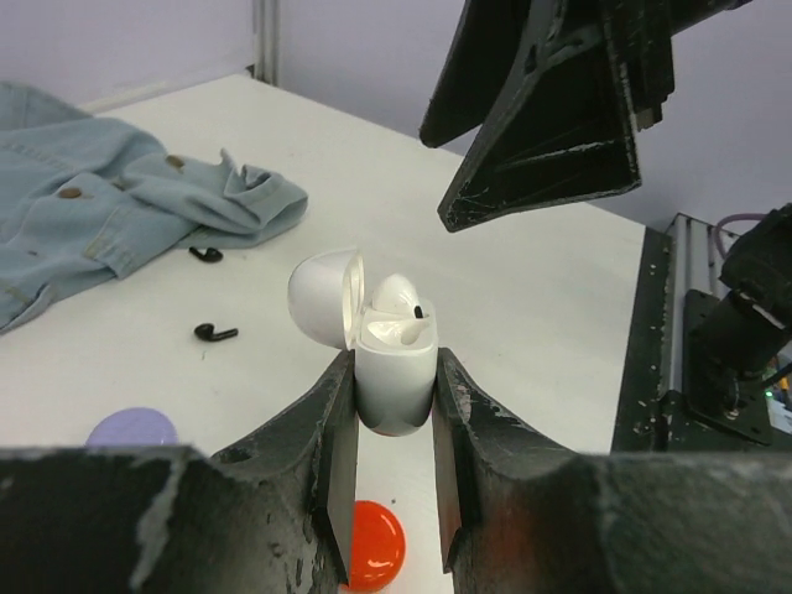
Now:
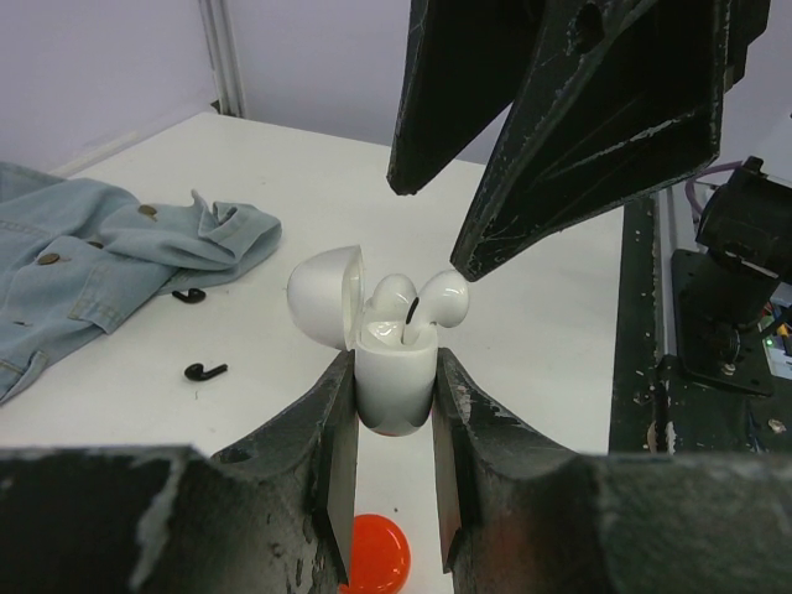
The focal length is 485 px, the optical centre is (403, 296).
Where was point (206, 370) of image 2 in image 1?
[216, 332]
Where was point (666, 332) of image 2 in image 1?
[673, 368]
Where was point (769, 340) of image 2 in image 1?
[769, 392]
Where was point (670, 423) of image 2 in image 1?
hidden
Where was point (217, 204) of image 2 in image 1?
[246, 167]
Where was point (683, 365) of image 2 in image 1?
[687, 403]
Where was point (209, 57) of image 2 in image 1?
[253, 20]
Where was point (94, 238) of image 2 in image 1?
[117, 180]
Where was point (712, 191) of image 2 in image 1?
[729, 238]
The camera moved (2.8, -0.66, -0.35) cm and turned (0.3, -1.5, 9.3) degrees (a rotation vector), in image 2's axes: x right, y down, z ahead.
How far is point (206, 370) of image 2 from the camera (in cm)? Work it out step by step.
Same point in image 1: (216, 332)
Lens distortion: small
Without the rotation = (216, 332) rotated by (-0.3, 1.5, -9.3) degrees = (239, 363)
Parallax in x = 239 - 206 = 33 px
Pixels from centre = 239 - 403 = -164 px
Depth = (focal length * move right - pixels from centre * move ahead) / parallax = (485 * 2.8 - (-164) * (-0.35)) / 33 = (1358 - 57.4) / 33 = 1300.6 / 33 = 39.4 cm
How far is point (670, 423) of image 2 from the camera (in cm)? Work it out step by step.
Same point in image 1: hidden, so can't triangulate
Depth ≈ 36.7 cm
